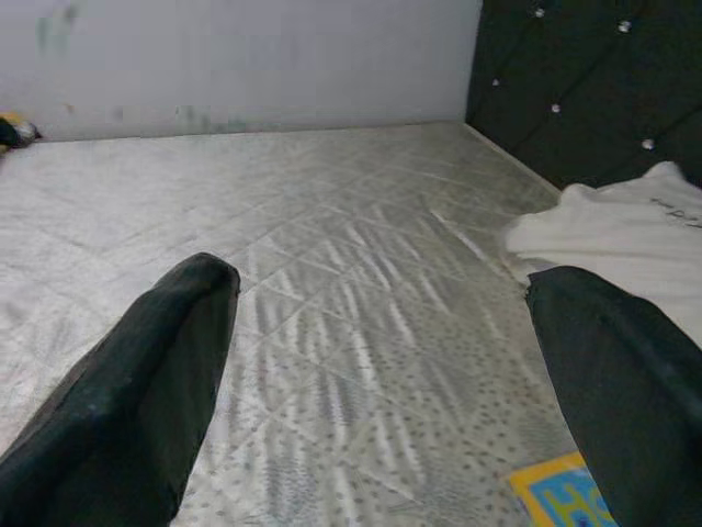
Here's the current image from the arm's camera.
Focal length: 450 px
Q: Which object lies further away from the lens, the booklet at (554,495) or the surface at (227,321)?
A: the booklet at (554,495)
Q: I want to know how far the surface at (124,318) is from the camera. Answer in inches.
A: 2.8 inches
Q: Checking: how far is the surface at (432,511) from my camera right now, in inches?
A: 17.2 inches
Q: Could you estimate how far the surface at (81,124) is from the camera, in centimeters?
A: 120.6 centimeters
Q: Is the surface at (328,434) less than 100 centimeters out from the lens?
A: yes
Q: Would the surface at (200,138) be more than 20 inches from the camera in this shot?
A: yes
